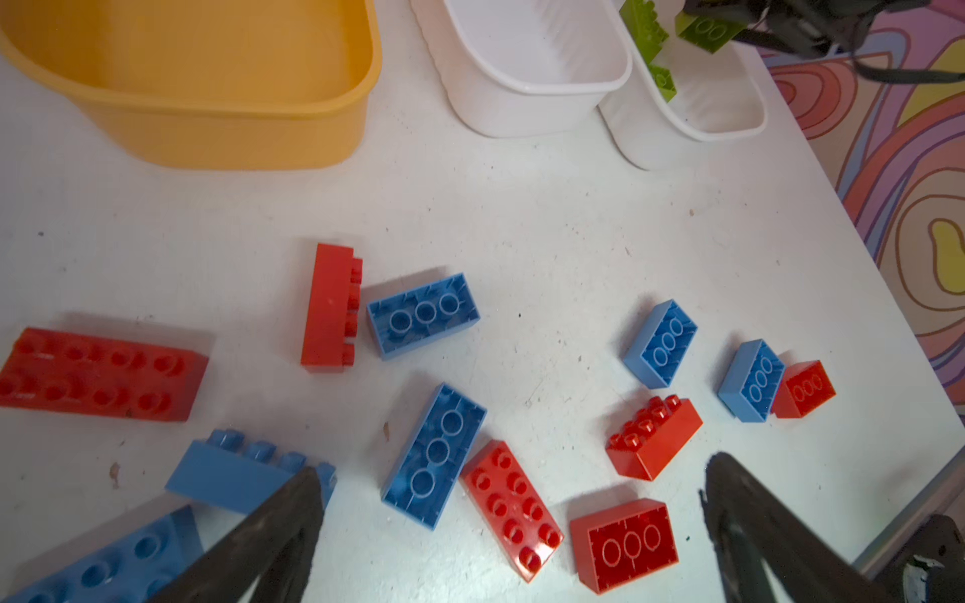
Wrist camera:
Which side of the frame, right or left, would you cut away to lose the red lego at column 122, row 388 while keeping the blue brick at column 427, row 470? Left.
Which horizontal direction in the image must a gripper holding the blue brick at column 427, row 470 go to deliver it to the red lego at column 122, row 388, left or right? Left.
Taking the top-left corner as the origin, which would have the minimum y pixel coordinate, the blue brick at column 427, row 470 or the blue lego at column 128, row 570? The blue brick.
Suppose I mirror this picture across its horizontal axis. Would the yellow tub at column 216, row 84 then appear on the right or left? Left.
